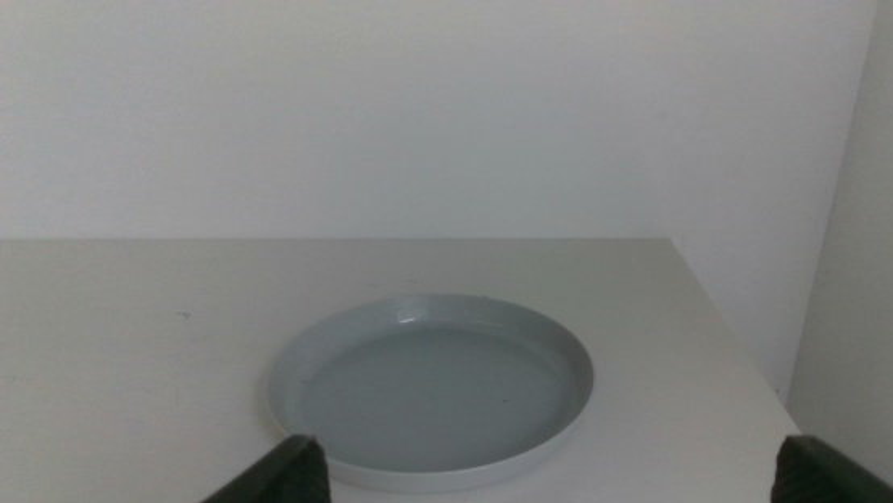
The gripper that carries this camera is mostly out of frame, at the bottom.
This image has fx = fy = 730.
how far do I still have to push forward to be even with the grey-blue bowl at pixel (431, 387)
About 0.288 m.
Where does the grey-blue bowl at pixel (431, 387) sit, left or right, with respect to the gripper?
Left.
